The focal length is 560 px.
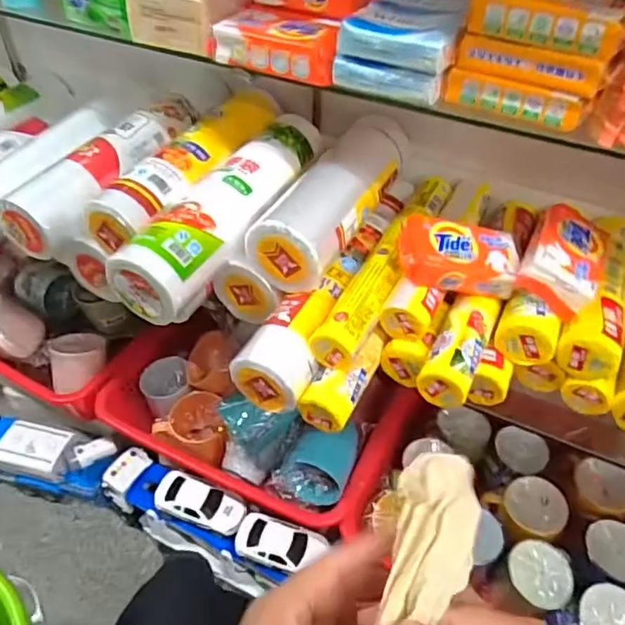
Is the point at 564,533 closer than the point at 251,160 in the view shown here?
No

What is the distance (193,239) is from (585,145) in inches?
13.71

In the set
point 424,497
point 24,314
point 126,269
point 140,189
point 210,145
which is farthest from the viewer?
point 24,314

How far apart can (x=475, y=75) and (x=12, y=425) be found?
949 millimetres

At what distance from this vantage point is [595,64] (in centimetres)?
40.5

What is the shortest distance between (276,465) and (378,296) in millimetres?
377

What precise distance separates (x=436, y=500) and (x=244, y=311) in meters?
0.389

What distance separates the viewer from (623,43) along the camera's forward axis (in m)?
0.403

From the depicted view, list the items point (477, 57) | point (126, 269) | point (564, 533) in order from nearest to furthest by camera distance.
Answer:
point (477, 57)
point (126, 269)
point (564, 533)

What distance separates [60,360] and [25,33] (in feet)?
1.837

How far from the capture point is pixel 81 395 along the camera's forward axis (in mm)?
917

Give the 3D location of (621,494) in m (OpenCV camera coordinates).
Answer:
(0.434, 0.256, 0.789)

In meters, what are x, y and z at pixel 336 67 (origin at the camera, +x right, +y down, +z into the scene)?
(0.021, -0.214, 0.492)

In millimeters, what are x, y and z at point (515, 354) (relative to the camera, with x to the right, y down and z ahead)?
(202, 42, 558)

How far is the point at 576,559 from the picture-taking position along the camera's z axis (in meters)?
0.737

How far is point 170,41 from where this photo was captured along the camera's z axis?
55.8cm

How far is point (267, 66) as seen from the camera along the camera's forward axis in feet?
1.703

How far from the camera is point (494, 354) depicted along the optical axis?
558 millimetres

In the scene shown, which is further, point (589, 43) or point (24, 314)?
point (24, 314)

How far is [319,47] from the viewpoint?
0.495 metres

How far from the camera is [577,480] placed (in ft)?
2.668

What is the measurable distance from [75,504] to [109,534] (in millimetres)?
90

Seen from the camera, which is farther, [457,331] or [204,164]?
[204,164]
